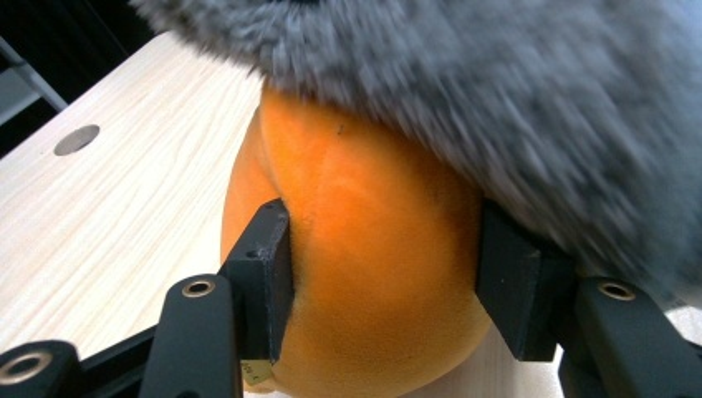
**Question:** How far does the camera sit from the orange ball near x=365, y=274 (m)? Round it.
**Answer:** 0.08 m

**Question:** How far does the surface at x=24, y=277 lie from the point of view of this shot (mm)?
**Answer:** 263 mm

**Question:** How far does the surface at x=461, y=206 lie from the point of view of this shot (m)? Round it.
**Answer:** 0.08 m

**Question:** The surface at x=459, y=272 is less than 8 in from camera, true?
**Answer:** Yes

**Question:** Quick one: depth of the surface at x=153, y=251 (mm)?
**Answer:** 251 mm

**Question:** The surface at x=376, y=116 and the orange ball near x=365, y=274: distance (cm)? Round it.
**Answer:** 4 cm

